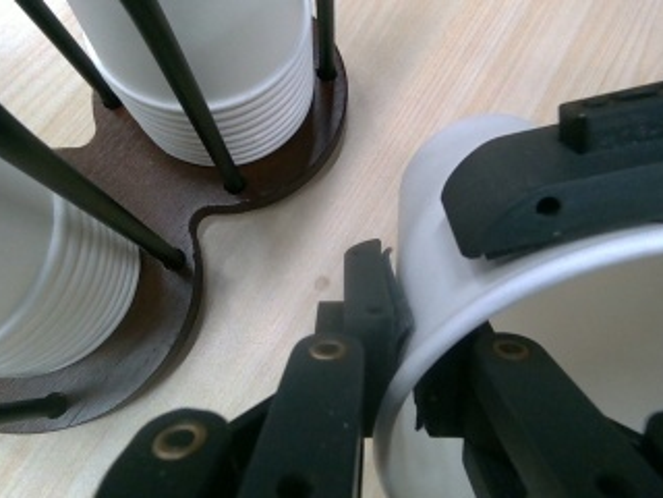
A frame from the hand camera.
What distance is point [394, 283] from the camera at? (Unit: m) 0.089 m
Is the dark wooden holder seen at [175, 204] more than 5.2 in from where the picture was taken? Yes
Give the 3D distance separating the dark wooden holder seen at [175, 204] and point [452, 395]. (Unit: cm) 13.9 cm
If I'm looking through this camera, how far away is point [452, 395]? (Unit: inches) 3.1 in
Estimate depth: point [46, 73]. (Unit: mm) 208 mm
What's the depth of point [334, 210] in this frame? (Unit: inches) 7.6 in
